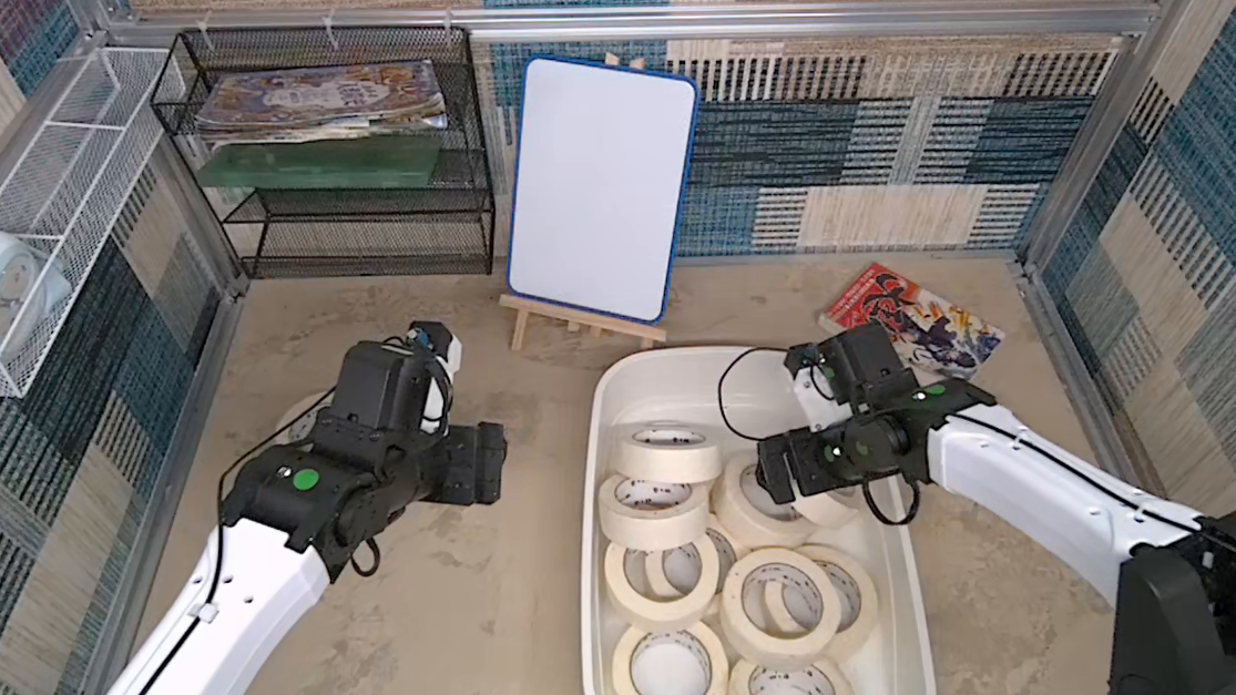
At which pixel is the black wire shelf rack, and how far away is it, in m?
(323, 153), 1.021 m
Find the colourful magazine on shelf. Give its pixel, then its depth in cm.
(298, 99), 87.0 cm
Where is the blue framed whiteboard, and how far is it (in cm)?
(610, 151), 97.0 cm
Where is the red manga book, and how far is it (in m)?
(942, 340), 1.121 m
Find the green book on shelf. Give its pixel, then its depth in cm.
(409, 161), 102.0 cm
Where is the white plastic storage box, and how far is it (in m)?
(725, 626), 0.838 m
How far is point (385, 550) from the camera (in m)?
0.949
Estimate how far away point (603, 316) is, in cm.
105.3
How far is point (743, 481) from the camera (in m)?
0.930
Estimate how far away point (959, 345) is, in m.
1.117
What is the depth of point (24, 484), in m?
0.829
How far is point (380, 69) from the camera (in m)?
0.958
